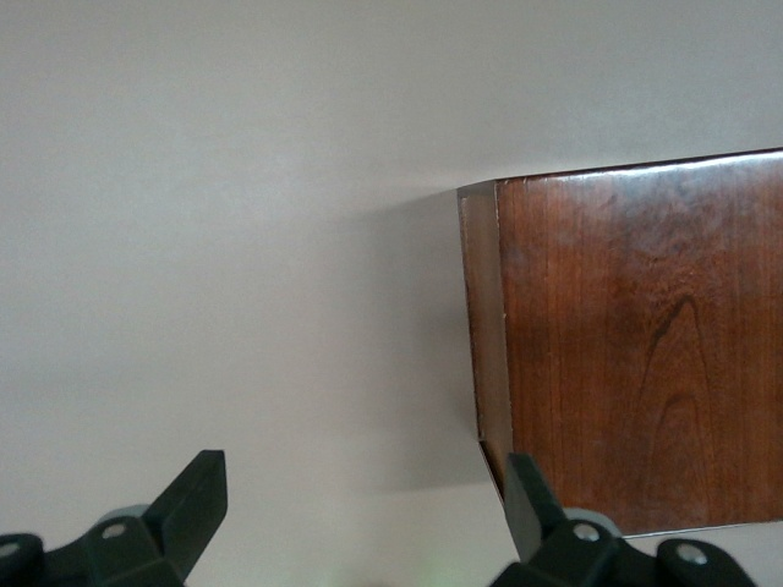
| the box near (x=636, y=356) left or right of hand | right |
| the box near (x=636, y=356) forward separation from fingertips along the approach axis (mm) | 247 |
